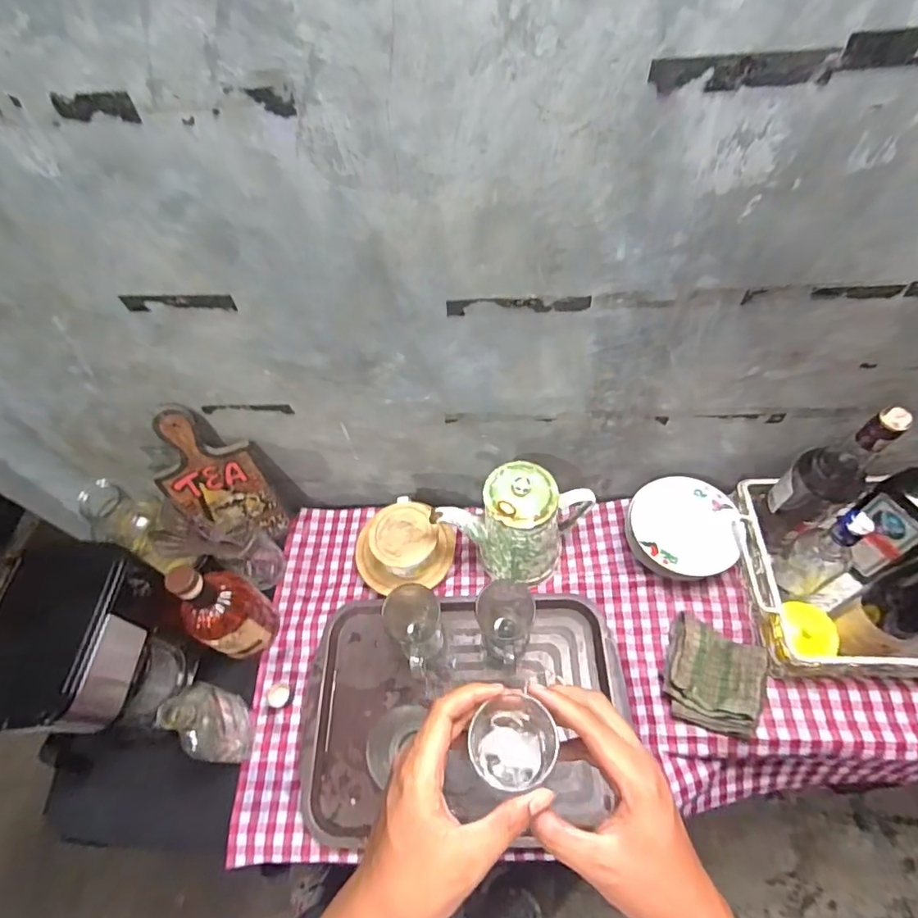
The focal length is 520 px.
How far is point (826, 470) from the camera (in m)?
0.610
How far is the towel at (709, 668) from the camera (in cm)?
67.0
